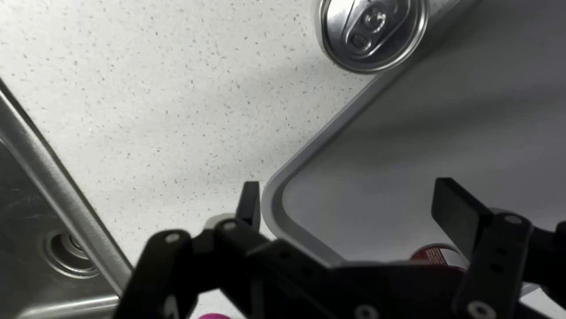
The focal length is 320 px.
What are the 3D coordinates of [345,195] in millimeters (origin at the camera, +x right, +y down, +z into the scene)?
(61, 36, 329)

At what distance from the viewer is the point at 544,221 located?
1.083ft

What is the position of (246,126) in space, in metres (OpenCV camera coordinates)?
(-0.037, -0.031, 0.303)

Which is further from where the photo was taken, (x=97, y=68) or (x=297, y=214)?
(x=297, y=214)

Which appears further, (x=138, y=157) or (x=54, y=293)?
(x=54, y=293)

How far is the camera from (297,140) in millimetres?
306

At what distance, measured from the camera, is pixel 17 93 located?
0.305 meters

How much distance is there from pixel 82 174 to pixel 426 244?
0.375 metres

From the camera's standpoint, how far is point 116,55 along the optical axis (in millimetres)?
282

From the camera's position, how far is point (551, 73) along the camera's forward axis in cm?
26.5

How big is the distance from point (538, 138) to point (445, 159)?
0.080 metres

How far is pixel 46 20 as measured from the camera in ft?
0.894

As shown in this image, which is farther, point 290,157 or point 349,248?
point 349,248

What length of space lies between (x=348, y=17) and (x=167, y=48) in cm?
15.2

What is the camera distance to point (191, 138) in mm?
313

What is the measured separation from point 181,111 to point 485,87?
266 millimetres

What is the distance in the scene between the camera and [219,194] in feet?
1.115

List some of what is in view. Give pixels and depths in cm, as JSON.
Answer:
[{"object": "grey tray", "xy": [389, 155], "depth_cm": 30.6}]
